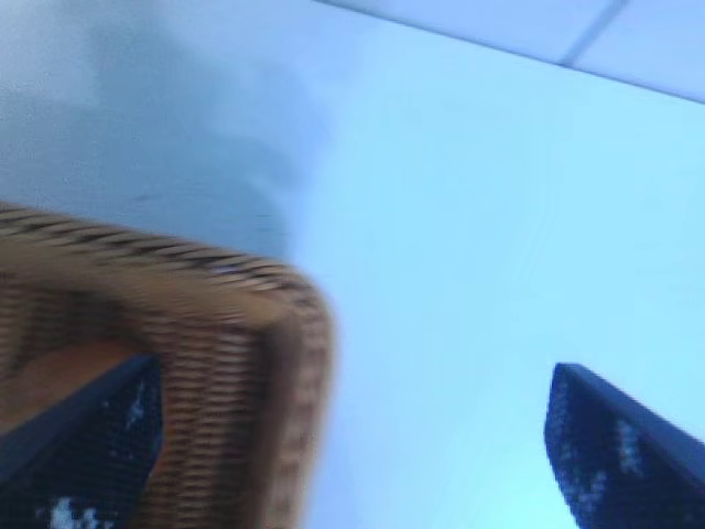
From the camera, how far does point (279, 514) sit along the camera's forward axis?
235mm

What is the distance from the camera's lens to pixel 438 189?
0.330m

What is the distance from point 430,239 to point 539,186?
0.071 m

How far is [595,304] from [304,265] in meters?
0.168

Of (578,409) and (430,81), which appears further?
(430,81)

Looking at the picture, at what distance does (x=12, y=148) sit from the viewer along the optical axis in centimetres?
32.5

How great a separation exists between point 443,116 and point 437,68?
2.9 centimetres

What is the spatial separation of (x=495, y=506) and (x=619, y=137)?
223mm

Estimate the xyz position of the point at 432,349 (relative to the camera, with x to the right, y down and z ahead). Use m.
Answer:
(0.043, 0.056, 0.322)

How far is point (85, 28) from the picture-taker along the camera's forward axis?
1.098 ft

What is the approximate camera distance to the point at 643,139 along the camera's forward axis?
1.094ft

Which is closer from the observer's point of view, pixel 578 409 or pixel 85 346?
pixel 578 409

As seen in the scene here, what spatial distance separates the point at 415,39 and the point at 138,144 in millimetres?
174

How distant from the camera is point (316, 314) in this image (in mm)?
239

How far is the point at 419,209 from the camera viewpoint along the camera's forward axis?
329mm

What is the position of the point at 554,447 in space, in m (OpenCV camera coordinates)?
(0.041, 0.041, 0.118)

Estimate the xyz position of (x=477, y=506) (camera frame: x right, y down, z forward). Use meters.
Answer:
(0.067, 0.140, 0.315)

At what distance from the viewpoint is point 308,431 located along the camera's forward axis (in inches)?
9.31

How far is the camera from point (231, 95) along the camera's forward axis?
0.332 metres

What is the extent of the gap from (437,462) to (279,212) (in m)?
0.167
